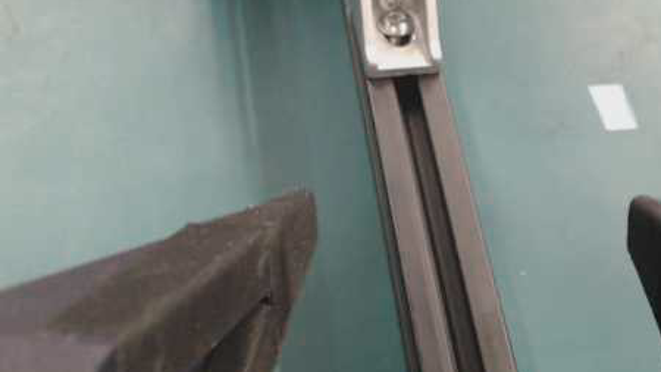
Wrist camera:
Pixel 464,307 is 3 cm above the tabletop.
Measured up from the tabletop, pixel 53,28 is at 0 cm.
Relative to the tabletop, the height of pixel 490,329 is 4 cm.
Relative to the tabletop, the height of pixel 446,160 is 4 cm.
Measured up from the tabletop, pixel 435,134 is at 4 cm.
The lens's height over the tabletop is 20 cm.
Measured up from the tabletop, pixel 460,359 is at 3 cm.
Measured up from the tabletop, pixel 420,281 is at 3 cm.
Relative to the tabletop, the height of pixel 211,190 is 0 cm.
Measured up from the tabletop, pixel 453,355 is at 3 cm.
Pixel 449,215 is 4 cm above the tabletop.
